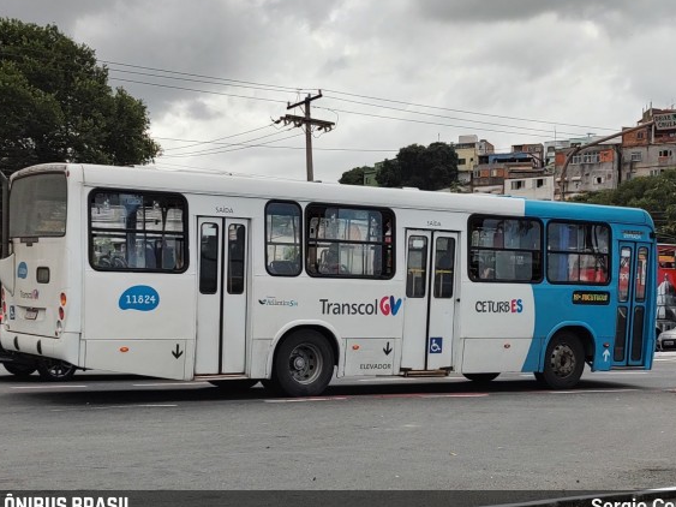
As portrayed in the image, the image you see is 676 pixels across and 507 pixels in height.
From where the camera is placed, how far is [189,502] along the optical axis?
7.26 m

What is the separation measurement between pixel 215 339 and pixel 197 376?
59cm

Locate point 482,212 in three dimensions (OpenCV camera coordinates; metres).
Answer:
(2.42, -0.70, 16.03)

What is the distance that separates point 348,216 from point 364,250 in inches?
23.8

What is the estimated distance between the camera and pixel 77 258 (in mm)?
12661

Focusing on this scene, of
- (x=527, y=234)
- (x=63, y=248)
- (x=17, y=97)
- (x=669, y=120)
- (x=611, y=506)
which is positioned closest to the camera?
(x=611, y=506)

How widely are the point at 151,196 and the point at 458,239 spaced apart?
526cm

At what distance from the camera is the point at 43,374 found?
54.8ft

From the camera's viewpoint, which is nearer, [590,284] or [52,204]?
[52,204]

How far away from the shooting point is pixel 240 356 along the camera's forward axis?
13.8 metres

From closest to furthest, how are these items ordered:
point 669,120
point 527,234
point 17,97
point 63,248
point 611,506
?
point 611,506, point 63,248, point 527,234, point 669,120, point 17,97

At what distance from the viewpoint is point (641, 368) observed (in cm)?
1785

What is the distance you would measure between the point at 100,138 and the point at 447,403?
3008 centimetres

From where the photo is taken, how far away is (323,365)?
47.8ft

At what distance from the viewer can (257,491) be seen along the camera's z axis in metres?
7.69

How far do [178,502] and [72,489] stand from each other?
3.22 feet

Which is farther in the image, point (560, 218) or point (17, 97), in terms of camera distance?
point (17, 97)

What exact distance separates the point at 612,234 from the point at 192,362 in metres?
8.40

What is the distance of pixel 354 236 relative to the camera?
1491 centimetres

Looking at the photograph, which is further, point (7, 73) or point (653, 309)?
point (7, 73)

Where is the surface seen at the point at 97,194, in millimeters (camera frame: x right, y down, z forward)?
(-3247, -803, 12885)

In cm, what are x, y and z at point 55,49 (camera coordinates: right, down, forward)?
(-1252, -903, 4233)

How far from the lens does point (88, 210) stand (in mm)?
12798
